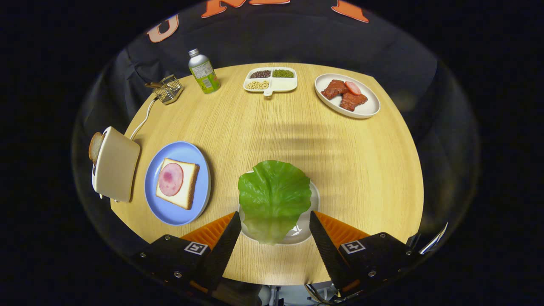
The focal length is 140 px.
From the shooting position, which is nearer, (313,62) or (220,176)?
(220,176)

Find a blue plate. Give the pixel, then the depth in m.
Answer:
[200,204], 0.235 m

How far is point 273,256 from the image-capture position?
0.202m

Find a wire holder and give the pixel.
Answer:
(168,88)

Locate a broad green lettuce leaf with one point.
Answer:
(273, 197)

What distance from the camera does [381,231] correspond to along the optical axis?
198 mm

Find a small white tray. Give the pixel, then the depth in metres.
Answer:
[314,199], 0.238 metres

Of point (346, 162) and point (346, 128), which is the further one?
point (346, 128)

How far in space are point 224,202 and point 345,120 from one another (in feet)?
1.150

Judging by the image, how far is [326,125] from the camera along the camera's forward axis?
30.2cm

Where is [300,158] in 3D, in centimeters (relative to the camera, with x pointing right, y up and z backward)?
(4.9, 0.1, -27.5)

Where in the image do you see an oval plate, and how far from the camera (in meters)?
[366, 110], 0.316 meters

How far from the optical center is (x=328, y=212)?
0.230 m

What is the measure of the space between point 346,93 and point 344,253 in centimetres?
41.9

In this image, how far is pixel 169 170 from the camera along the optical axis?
9.78 inches

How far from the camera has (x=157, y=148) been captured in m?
0.309

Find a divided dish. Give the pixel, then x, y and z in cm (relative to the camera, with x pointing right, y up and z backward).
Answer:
(285,85), at (2.9, 24.4, -35.5)

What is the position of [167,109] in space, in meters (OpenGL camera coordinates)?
(-0.415, 0.219, -0.383)

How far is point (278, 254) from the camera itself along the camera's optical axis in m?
0.203

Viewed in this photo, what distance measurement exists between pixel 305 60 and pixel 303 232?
0.688m

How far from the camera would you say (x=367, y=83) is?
15.49 inches

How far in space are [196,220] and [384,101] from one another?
0.688m

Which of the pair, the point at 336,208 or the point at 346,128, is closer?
the point at 336,208
